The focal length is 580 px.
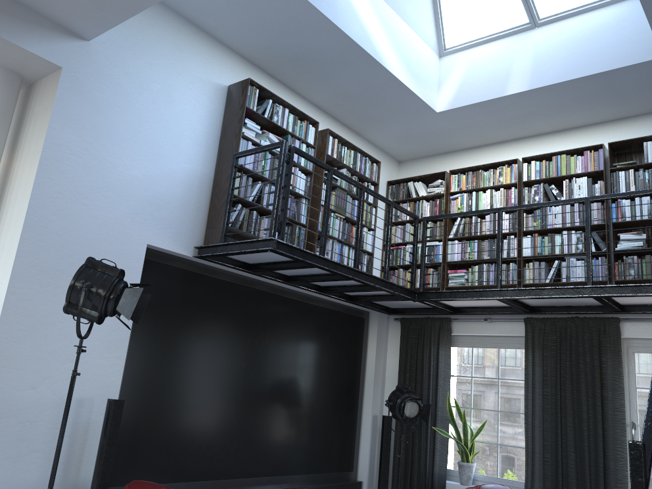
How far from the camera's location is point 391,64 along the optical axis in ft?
18.9

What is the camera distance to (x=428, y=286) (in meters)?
6.88

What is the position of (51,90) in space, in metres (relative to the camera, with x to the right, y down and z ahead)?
(-2.04, -1.14, 4.29)

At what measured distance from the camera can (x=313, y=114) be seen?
6550mm

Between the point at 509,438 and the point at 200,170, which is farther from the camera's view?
the point at 509,438

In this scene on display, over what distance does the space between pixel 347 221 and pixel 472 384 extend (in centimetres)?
234

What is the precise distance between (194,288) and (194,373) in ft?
2.44

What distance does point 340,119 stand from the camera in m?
6.86

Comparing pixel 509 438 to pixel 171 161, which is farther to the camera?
pixel 509 438

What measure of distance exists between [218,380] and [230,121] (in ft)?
7.84

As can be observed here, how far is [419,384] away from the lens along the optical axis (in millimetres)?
6801

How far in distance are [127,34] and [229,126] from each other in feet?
3.81

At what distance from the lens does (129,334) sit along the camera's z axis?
14.9 ft

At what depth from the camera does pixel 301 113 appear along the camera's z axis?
596cm

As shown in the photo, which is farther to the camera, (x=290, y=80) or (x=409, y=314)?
(x=409, y=314)

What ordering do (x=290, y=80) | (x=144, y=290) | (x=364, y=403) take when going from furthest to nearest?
(x=364, y=403)
(x=290, y=80)
(x=144, y=290)

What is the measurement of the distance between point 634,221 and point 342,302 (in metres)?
3.16

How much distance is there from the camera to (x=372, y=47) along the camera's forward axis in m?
5.53

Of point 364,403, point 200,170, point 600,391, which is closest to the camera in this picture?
point 200,170

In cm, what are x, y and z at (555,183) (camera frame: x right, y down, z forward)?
(252, -67, 639)

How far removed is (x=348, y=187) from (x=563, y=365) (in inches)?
114

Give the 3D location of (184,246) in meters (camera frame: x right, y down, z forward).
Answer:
(-1.22, 0.01, 5.02)

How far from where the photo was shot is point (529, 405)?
19.7ft
